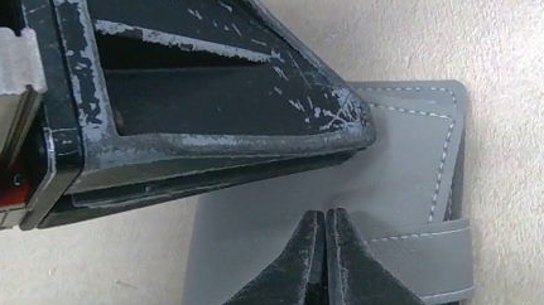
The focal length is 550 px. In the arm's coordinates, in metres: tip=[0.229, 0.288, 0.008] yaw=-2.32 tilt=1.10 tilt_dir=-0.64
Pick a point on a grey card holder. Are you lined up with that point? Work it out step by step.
Grey card holder: at (396, 184)
Where the gripper would land if it went straight down: (328, 225)
Error right in the image ~ 0.020 m
Error up in the image ~ 0.011 m
Image right, in the arm's axes = (cos(yaw), sin(yaw)) = (cos(-2.32), sin(-2.32)) = (-0.681, -0.732)
Image up, in the arm's axes = (-sin(yaw), cos(yaw)) = (0.732, -0.681)
Move = error right * image right + error up * image up = 0.020 * (-0.681, -0.732) + 0.011 * (0.732, -0.681) = (-0.006, -0.022) m
Target = tip + move = (0.229, 0.288) + (-0.006, -0.022) = (0.223, 0.266) m
Distance to move = sqrt((-0.006)**2 + (-0.022)**2) = 0.023 m
Lined up (within 0.02 m)? 0.023 >= 0.02, so no
